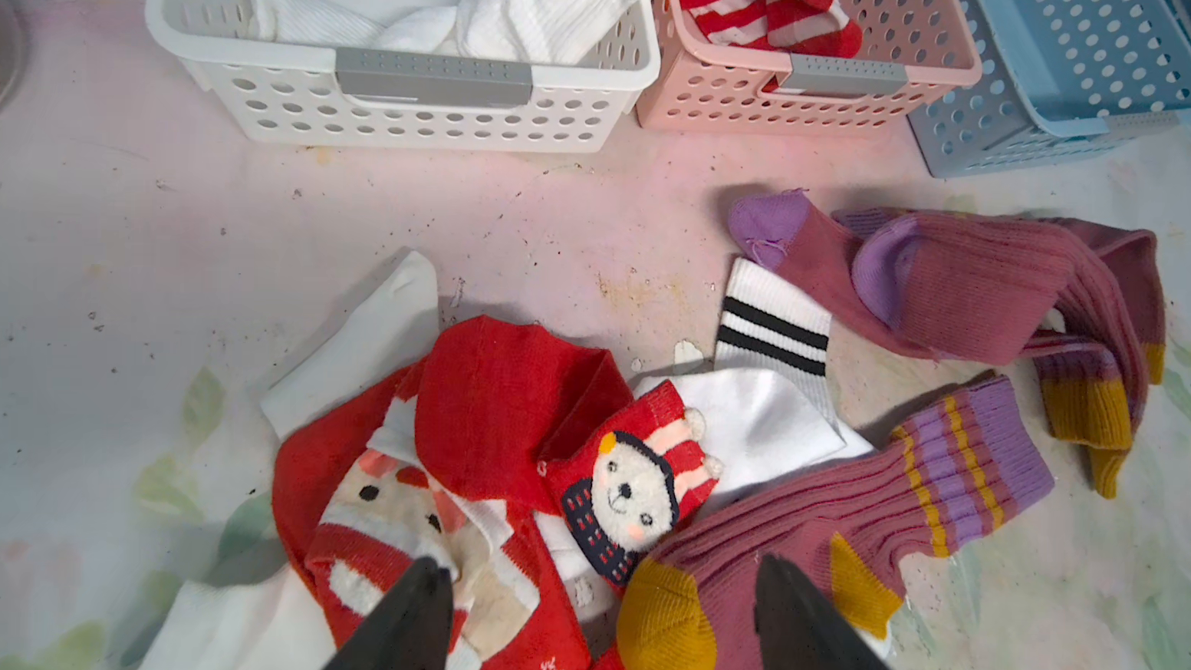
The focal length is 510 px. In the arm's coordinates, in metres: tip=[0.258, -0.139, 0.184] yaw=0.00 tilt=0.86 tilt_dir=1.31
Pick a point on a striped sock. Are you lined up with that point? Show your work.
Striped sock: at (772, 321)
Going straight down, the gripper lands at: (510, 511)
Gap right in the image ≈ 0.160 m
Gap up in the image ≈ 0.097 m
Image right, in the arm's axes = (cos(yaw), sin(yaw)) = (cos(0.00), sin(0.00)) = (1.000, 0.000)
Image up, in the arm's axes = (-sin(yaw), cos(yaw)) = (0.000, 1.000)
Move = gap right · image right + gap up · image up = 0.160 · (1.000, 0.000) + 0.097 · (0.000, 1.000) = (0.160, 0.097) m
Target = tip + move = (0.258, -0.139) + (0.160, 0.097) = (0.418, -0.042) m
Length of the move = √(0.160² + 0.097²) = 0.187 m
Lined up (within 0.02 m)? 0.187 ≥ 0.02, so no
